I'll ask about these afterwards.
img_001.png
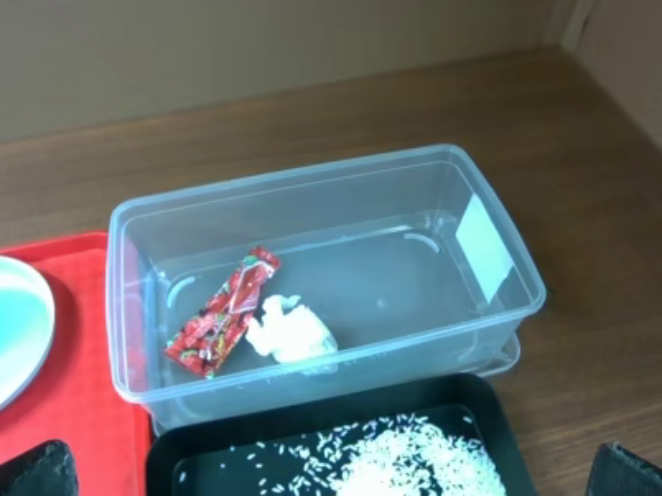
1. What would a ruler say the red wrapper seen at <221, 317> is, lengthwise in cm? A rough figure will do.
Roughly 13 cm
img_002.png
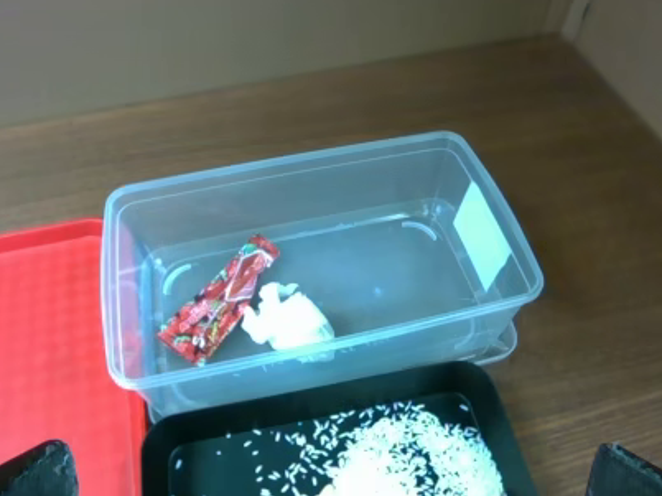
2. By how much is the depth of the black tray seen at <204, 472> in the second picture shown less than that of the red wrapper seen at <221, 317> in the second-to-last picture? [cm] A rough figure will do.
7 cm
